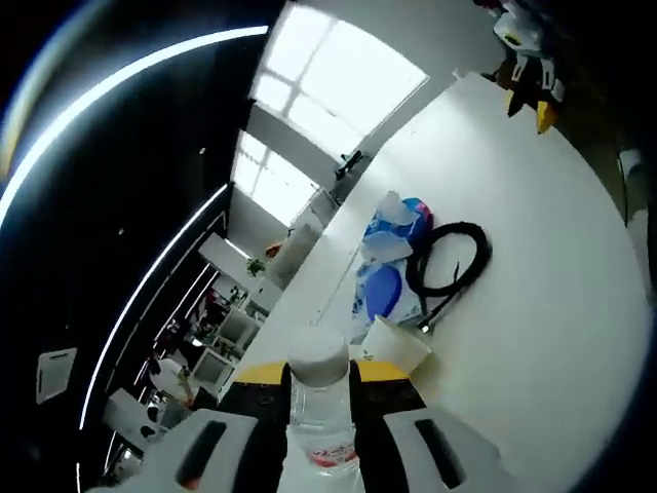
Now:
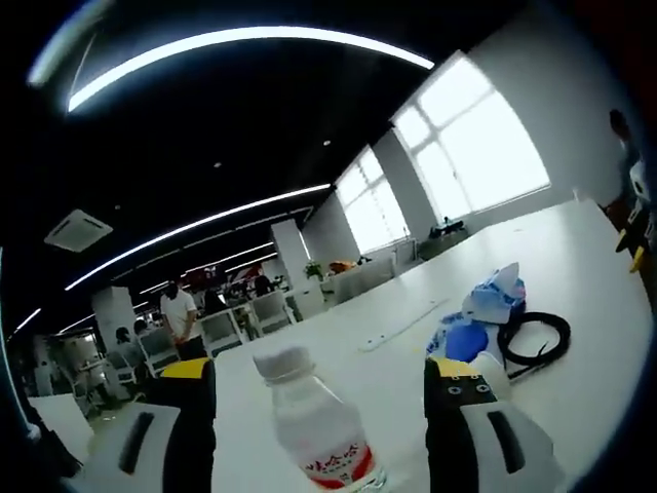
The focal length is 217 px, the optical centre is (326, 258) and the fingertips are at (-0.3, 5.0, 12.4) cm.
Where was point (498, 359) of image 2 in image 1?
[415, 300]
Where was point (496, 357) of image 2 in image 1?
[413, 298]
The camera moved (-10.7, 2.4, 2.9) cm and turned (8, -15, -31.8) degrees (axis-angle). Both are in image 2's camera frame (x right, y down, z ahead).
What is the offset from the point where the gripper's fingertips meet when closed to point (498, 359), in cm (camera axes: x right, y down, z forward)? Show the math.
Same point in image 1: (415, 300)
Lens distortion: too large to triangulate
Estimated depth ≈ 20.0 cm
Right of the camera ≈ 23.3 cm
Down from the camera ≈ 13.7 cm
From the fingertips = (right, down, depth) - fingertips = (23.3, 13.7, 20.0) - (-0.3, 5.0, 12.4) = (23.6, 8.7, 7.6) cm
Between the fingers? no
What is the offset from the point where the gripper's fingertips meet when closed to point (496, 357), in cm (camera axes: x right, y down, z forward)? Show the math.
Same point in image 1: (413, 298)
Lens distortion: too large to triangulate
Estimated depth ≈ 20.7 cm
Right of the camera ≈ 23.5 cm
Down from the camera ≈ 13.7 cm
From the fingertips = (right, down, depth) - fingertips = (23.5, 13.7, 20.7) - (-0.3, 5.0, 12.4) = (23.8, 8.7, 8.3) cm
Between the fingers? no
